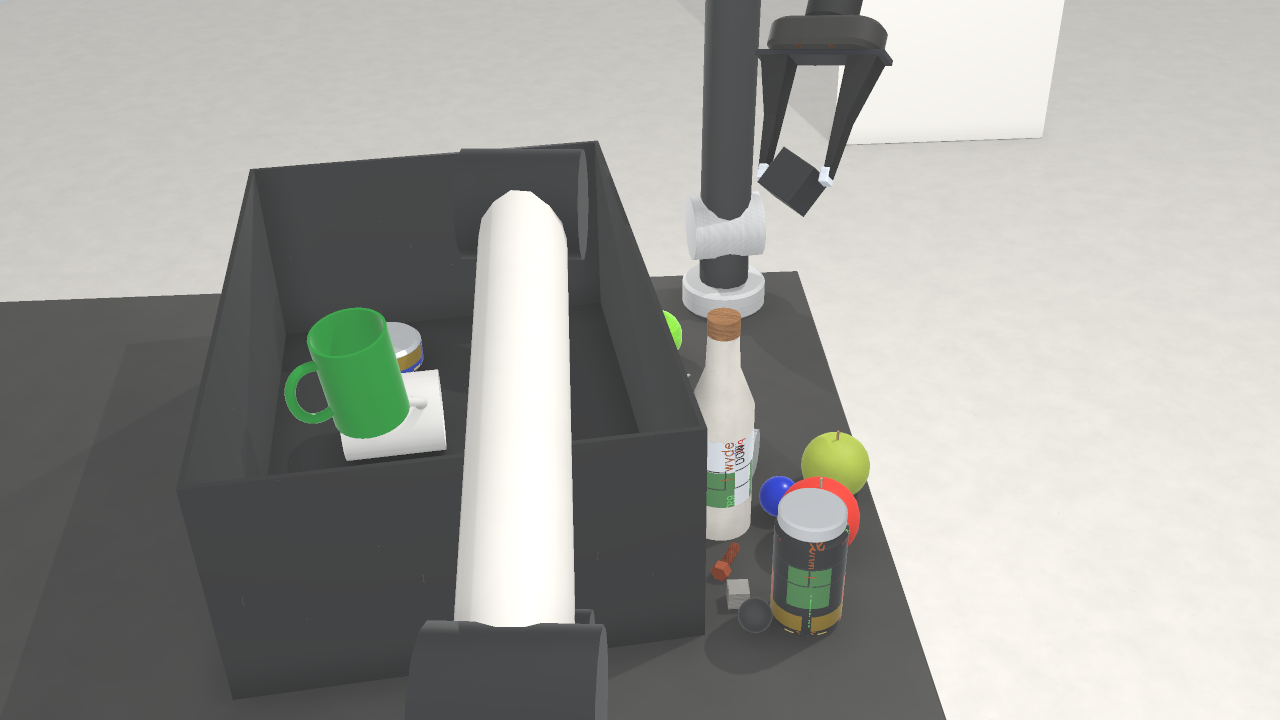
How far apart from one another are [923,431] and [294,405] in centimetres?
160.0

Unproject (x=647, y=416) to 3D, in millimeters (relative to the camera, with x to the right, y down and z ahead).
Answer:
(8, 57, 1267)

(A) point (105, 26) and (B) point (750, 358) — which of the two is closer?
(B) point (750, 358)

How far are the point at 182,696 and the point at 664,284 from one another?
32.02 inches

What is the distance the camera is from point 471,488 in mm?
570

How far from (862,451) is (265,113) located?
3.28m

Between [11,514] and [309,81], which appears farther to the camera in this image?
[309,81]

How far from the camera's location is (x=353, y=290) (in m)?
1.52

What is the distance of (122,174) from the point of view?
3637 mm

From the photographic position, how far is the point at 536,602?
1.693 feet

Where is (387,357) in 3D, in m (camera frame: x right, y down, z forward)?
(-0.234, -0.002, 1.156)

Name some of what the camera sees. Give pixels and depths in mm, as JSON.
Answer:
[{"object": "cube", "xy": [792, 181], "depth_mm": 1144}, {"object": "block", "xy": [737, 592], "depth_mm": 1106}]

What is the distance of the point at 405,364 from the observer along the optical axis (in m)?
1.43

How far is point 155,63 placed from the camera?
4477 millimetres

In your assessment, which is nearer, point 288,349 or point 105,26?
point 288,349

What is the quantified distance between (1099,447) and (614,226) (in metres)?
1.44

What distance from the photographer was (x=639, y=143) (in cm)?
376.8

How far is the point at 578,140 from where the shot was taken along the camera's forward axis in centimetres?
379.6
